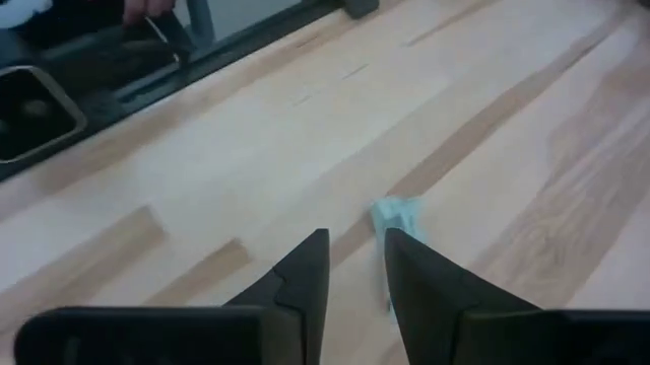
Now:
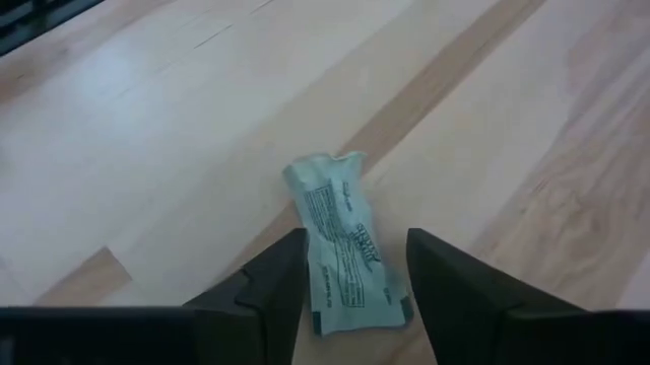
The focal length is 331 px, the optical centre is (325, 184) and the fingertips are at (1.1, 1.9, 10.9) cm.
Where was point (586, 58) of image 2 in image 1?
[562, 140]
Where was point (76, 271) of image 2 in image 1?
[217, 251]
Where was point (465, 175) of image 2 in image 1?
[474, 216]
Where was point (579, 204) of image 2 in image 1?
[547, 242]
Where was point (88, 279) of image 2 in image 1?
[222, 259]
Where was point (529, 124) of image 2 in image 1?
[520, 184]
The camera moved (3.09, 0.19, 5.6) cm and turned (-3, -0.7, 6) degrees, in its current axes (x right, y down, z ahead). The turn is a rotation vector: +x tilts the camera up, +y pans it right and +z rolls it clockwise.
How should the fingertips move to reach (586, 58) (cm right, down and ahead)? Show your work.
In image 1: (562, 140)
Lens distortion: small
Without the rotation = (562, 140) rotated by (3, 0.7, -6) degrees = (564, 96)
Parallax in y = 96 - 58 = 38 px
Pixels from centre = 96 - 184 = -88 px
Depth = (focal length * move down - pixels from centre * move ahead) / parallax = (331 * 0.19 - (-88) * 5.6) / 38 = (62.89 - (-492.8)) / 38 = 555.69 / 38 = 14.6 cm
Right of the camera ~ 11.7 cm
Down from the camera ~ -5.7 cm
Offset = (right, down, depth) - fingertips = (11.7, -5.7, 14.6) - (1.1, 1.9, 10.9) = (10.6, -7.6, 3.7) cm
Would the fingertips close on that exact spot? no
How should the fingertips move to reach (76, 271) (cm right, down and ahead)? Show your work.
In image 1: (217, 251)
Lens distortion: small
Without the rotation = (217, 251) rotated by (3, 0.7, -6) degrees = (229, 243)
Parallax in x = 229 - 76 = 153 px
Pixels from centre = 229 - 325 = -96 px
Depth = (focal length * move right - pixels from centre * move ahead) / parallax = (331 * 3.09 - (-96) * 5.6) / 153 = (1022.79 - (-537.6)) / 153 = 1560.39 / 153 = 10.2 cm
Right of the camera = (x - centre x) * depth / focal length = (76 - 325) * 10.2 / 331 = -7.7 cm
Down from the camera = (y - centre y) * depth / focal length = (271 - 184) * 10.2 / 331 = 2.7 cm
Offset = (right, down, depth) - fingertips = (-7.7, 2.7, 10.2) - (1.1, 1.9, 10.9) = (-8.8, 0.8, -0.7) cm
Would the fingertips close on that exact spot? no
